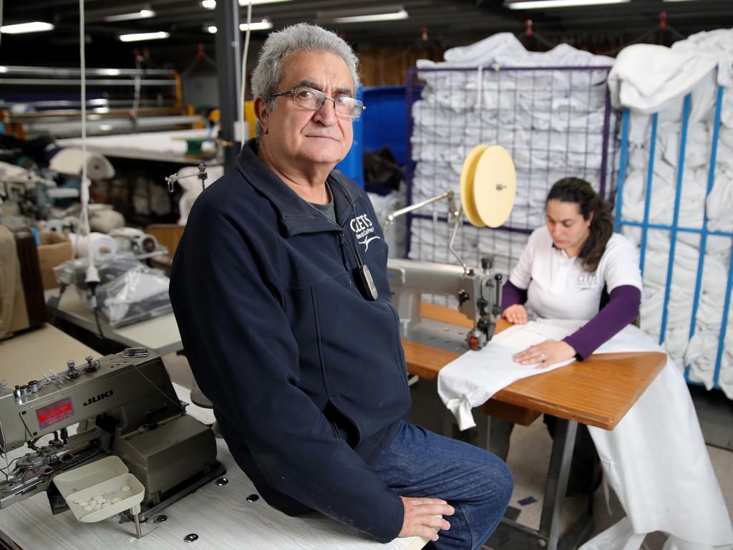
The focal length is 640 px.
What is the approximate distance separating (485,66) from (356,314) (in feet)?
8.43

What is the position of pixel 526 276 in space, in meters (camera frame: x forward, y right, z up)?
(2.53, 0.63, 0.00)

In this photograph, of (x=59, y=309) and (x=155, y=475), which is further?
(x=59, y=309)

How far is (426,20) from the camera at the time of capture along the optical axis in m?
6.93

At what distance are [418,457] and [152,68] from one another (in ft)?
39.8

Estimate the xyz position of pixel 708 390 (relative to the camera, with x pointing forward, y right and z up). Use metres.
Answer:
(3.38, 1.80, -0.61)

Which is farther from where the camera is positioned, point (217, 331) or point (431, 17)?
point (431, 17)

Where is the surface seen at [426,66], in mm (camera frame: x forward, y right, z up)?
(3660, 345, 1186)

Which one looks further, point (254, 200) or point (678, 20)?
point (678, 20)

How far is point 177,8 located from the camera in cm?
661

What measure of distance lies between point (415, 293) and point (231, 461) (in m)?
0.97

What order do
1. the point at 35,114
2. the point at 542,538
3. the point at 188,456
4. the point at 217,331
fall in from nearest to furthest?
the point at 217,331
the point at 188,456
the point at 542,538
the point at 35,114

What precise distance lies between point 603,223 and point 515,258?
55.6 inches

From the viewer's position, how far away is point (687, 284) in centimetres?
313

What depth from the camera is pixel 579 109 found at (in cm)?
324

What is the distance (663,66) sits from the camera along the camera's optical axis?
2.92m

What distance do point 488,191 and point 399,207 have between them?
2376mm

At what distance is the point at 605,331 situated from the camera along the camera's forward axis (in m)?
2.02

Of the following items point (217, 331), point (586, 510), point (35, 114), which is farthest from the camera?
point (35, 114)

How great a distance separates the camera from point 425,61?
3.64 metres

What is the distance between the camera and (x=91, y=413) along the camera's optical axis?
4.28 ft

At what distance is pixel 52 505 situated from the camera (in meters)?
1.24

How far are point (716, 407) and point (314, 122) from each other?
293 cm
